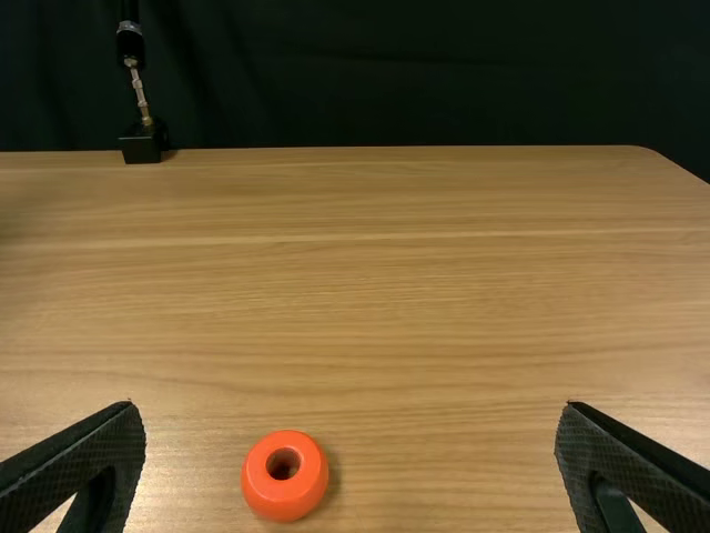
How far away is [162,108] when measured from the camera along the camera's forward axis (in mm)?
685

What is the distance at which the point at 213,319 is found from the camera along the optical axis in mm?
326

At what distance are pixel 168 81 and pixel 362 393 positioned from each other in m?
0.609

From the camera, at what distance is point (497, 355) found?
298mm

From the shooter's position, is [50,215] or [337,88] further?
[337,88]

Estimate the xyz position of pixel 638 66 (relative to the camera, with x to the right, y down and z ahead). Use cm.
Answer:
(42.8, -29.9, 62.8)

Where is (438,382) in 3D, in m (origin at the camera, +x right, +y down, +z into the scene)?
(0.059, 0.074, 0.280)

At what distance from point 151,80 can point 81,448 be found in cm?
71.8

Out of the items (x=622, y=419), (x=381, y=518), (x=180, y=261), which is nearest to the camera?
(x=381, y=518)

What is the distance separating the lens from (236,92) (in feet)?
2.192

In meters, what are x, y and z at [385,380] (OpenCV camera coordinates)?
(0.025, 0.073, 0.281)

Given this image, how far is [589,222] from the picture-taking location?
44.2cm

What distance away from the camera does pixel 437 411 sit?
0.263 metres

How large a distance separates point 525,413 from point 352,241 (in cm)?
21.5

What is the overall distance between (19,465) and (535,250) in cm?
40.7

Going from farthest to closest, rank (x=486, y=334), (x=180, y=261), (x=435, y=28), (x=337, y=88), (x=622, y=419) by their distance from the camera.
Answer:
(x=337, y=88) > (x=435, y=28) > (x=180, y=261) > (x=486, y=334) > (x=622, y=419)

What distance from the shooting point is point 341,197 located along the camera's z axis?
0.482m

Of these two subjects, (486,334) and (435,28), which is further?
(435,28)

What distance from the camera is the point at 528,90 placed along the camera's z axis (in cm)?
65.1

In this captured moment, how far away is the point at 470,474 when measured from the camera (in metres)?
0.231

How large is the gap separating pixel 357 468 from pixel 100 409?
0.162 meters

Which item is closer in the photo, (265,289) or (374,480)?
(374,480)

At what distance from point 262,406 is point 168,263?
0.182m
